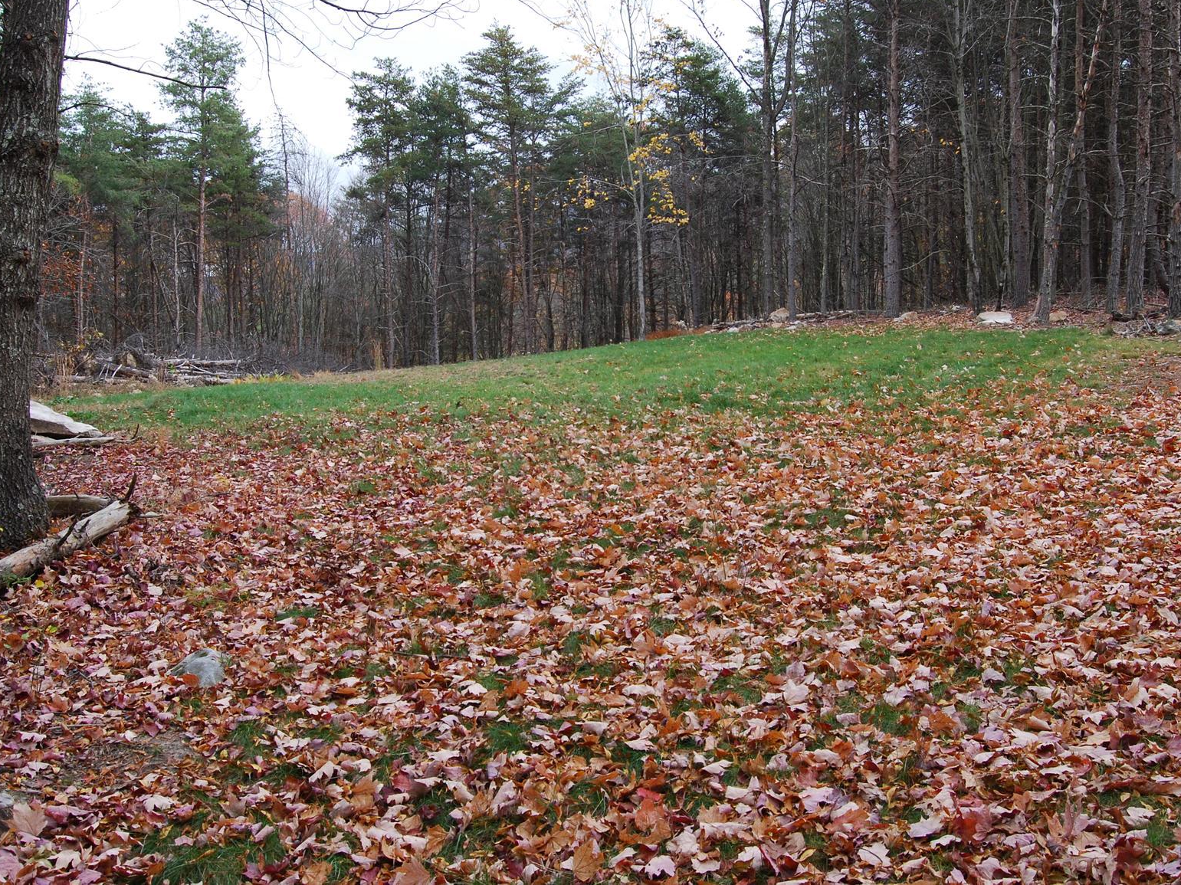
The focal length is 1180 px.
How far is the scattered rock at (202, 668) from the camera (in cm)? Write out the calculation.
Edge pixels: (171, 669), (224, 669)
True size ≈ 24.9 cm
Apparent size = 224 - 171 = 53 px
Distance from the camera = focal length × true size / apparent size = 1180 × 24.9 / 53 = 554.4 cm
